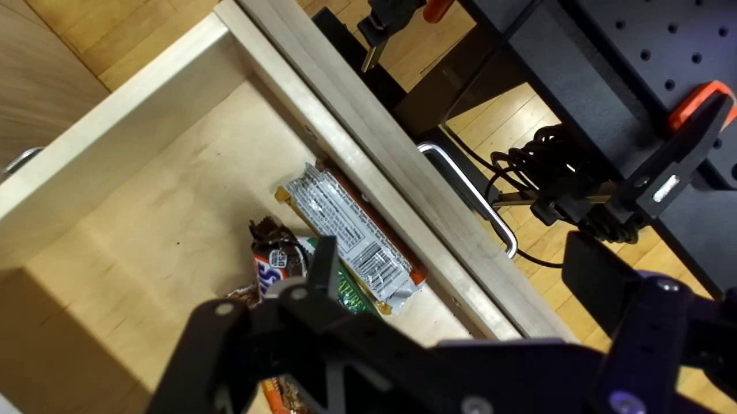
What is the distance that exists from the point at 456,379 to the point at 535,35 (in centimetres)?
25.6

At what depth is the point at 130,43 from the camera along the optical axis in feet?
3.124

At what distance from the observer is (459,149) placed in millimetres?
977

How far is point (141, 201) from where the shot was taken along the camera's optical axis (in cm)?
30.7

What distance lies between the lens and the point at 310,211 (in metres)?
0.297

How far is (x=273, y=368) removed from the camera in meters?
0.110

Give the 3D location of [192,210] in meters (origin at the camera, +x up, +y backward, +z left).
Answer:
(-0.006, -0.311, 0.134)

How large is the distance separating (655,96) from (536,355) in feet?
0.829

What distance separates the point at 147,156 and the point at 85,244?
0.262 ft

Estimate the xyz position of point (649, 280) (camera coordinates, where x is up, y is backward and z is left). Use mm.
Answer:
(-21, -115, -75)

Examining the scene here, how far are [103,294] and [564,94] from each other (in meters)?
0.350

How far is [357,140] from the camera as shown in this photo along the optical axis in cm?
22.9

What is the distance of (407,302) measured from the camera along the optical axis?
0.334m

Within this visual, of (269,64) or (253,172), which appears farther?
(253,172)

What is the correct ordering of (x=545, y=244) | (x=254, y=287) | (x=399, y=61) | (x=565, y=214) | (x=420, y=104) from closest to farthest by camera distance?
1. (x=254, y=287)
2. (x=565, y=214)
3. (x=420, y=104)
4. (x=399, y=61)
5. (x=545, y=244)

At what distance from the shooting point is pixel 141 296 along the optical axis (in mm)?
309

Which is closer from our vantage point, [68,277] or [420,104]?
[68,277]

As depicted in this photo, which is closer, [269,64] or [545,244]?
[269,64]

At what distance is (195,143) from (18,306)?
16.8 cm

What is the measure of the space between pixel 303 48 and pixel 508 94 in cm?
96.2

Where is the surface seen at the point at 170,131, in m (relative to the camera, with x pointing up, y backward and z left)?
(0.048, -0.287, 0.138)

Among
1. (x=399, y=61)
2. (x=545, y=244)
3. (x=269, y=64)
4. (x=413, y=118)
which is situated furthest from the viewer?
(x=545, y=244)

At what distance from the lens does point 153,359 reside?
1.021 feet
